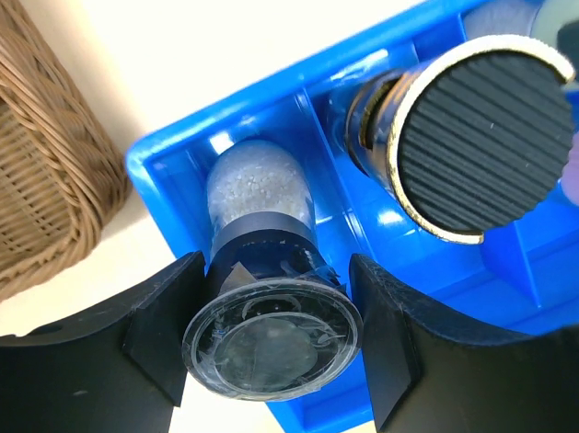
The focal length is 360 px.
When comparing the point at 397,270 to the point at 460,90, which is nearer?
the point at 460,90

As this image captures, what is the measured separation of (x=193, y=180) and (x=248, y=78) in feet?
0.255

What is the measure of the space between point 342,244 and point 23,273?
0.657 ft

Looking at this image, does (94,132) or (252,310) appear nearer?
(252,310)

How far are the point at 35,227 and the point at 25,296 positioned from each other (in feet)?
0.201

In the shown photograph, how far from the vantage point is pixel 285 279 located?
10.4 centimetres

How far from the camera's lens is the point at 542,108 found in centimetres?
7.3

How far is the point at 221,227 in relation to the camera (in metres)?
0.146

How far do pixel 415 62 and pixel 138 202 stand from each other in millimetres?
209

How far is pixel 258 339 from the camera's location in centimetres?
10.7

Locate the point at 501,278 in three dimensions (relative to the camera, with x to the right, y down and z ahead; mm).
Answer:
(152, 44, 254)

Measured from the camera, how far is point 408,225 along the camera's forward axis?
264 millimetres

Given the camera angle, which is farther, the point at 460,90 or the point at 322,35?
the point at 322,35

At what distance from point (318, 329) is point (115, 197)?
0.175m

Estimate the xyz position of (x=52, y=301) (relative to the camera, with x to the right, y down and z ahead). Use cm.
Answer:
(-18.0, 6.4, 27.1)

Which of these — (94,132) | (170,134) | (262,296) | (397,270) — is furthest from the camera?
(397,270)

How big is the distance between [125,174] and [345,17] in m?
0.174

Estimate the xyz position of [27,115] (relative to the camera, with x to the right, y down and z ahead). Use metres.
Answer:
(-0.130, -0.050, 0.178)

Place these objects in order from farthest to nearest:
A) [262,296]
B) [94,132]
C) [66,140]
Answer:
1. [94,132]
2. [66,140]
3. [262,296]

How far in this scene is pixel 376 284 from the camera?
108 mm

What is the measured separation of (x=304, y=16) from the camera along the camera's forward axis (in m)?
0.225

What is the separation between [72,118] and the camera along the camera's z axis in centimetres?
20.8

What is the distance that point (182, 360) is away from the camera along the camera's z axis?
0.388ft
